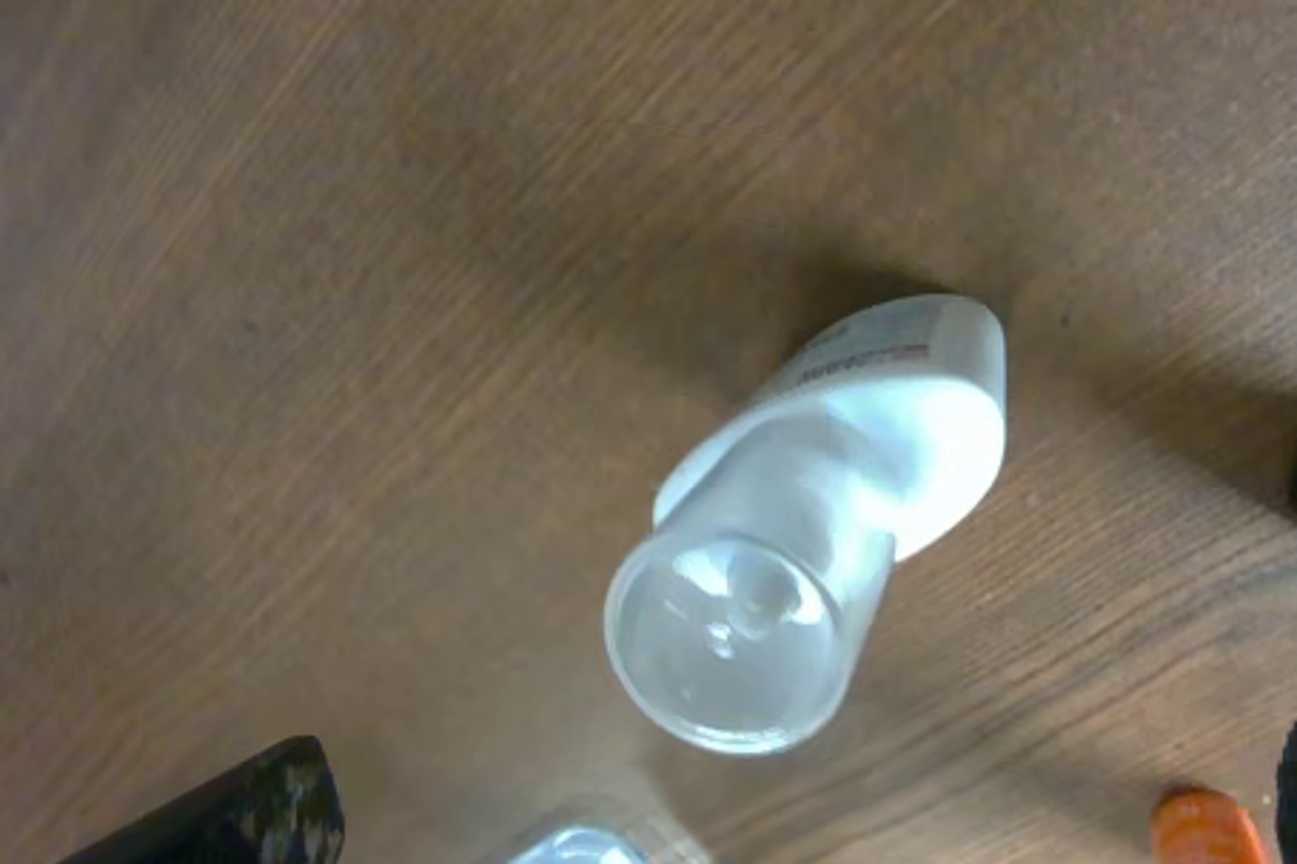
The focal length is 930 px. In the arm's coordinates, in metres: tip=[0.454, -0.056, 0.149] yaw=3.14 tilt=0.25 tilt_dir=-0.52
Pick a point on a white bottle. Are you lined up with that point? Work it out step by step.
White bottle: pixel (848, 469)
Spot straight below the gripper: (798, 713)
Gap right in the picture: about 0.000 m
Gap up in the picture: about 0.020 m
Picture right, in the arm's axes = (cos(yaw), sin(yaw)) = (cos(3.14), sin(3.14)) = (-1.000, 0.002)
Picture up, in the arm's axes = (-sin(yaw), cos(yaw)) = (-0.002, -1.000)
Move = gap right * picture right + gap up * picture up = 0.000 * (-1.000, 0.002) + 0.020 * (-0.002, -1.000) = (0.000, -0.020) m
Goal = tip + move = (0.454, -0.056) + (0.000, -0.020) = (0.454, -0.076) m
Distance to move = sqrt(0.000^2 + (-0.020)^2) = 0.02000 m
Lined up (within 0.02 m)? 0.02000 >= 0.02, so no
